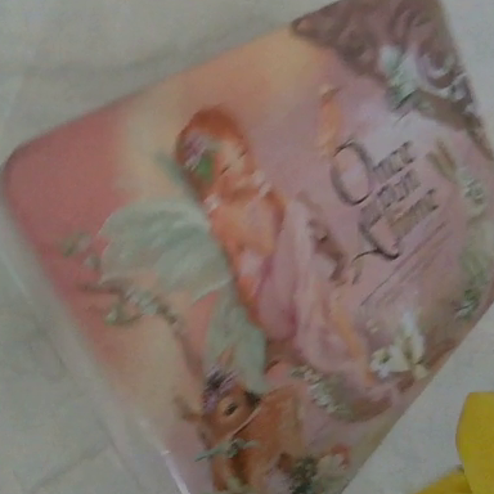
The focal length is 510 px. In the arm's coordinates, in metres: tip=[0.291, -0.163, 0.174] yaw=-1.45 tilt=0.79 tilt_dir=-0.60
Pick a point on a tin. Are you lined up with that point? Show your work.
Tin: pixel (272, 242)
Where the gripper would land if lowered vertically: (6, 341)
Offset right in the image ≈ 0.076 m
Offset up in the image ≈ 0.040 m
Image right, in the arm's axes = (cos(yaw), sin(yaw)) = (cos(-1.45), sin(-1.45)) = (0.121, -0.993)
Image up, in the arm's axes = (-sin(yaw), cos(yaw)) = (0.993, 0.121)
Move = offset right × image right + offset up × image up = 0.076 × (0.121, -0.993) + 0.040 × (0.993, 0.121) = (0.049, -0.071) m
New position = tip + move = (0.291, -0.163) + (0.049, -0.071) = (0.340, -0.234) m
Distance to move = √(0.049² + (-0.071)²) = 0.086 m
Lined up (within 0.02 m)? 0.086 ≥ 0.02, so no
